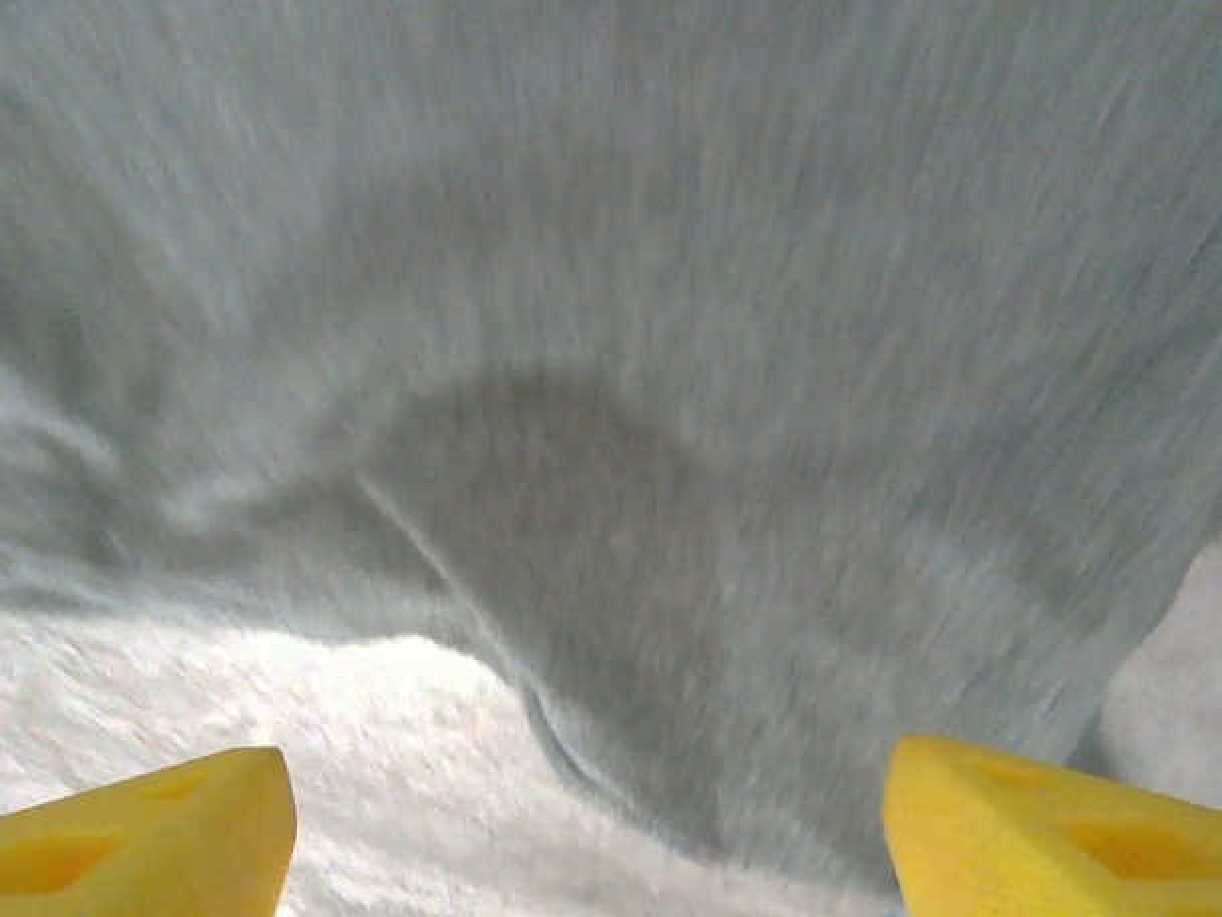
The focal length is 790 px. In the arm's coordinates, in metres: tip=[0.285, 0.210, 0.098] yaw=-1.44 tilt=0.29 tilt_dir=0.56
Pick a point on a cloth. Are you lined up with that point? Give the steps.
Cloth: pixel (640, 505)
Going straight down, the gripper lands at: (627, 604)
Gap right in the picture: about 0.002 m
Gap up in the picture: about 0.019 m
Picture right, in the arm's axes = (cos(yaw), sin(yaw)) = (cos(-1.44), sin(-1.44)) = (0.130, -0.991)
Picture up, in the arm's axes = (-sin(yaw), cos(yaw)) = (0.991, 0.130)
Move = gap right * picture right + gap up * picture up = 0.002 * (0.130, -0.991) + 0.019 * (0.991, 0.130) = (0.019, 0.000) m
Target = tip + move = (0.285, 0.210) + (0.019, 0.000) = (0.304, 0.210) m
Distance to move = sqrt(0.019^2 + 0.000^2) = 0.019 m
Lined up (within 0.02 m)? 0.019 < 0.02, so yes
